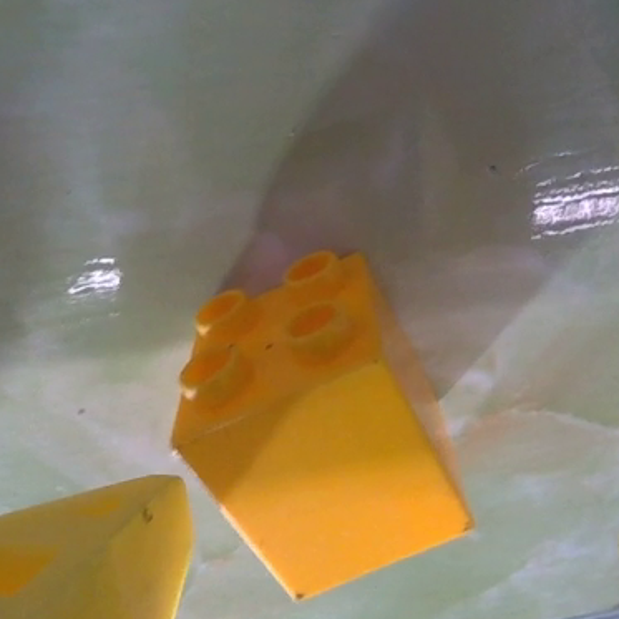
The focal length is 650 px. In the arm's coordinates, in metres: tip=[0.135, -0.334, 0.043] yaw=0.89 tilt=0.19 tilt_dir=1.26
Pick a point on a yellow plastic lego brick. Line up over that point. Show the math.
Yellow plastic lego brick: pixel (307, 424)
Where the gripper would land: (405, 468)
Offset right in the image ≈ -0.013 m
Offset up in the image ≈ 0.010 m
Image right, in the arm's axes = (cos(yaw), sin(yaw)) = (cos(0.89), sin(0.89)) = (0.629, 0.777)
Image up, in the arm's axes = (-sin(yaw), cos(yaw)) = (-0.777, 0.629)
Move = offset right * image right + offset up * image up = -0.013 * (0.629, 0.777) + 0.010 * (-0.777, 0.629) = (-0.016, -0.004) m
Goal = tip + move = (0.135, -0.334) + (-0.016, -0.004) = (0.119, -0.338) m
Distance to move = sqrt((-0.016)^2 + (-0.004)^2) = 0.016 m
Lined up to begin with (within 0.02 m)? 0.016 < 0.02, so yes
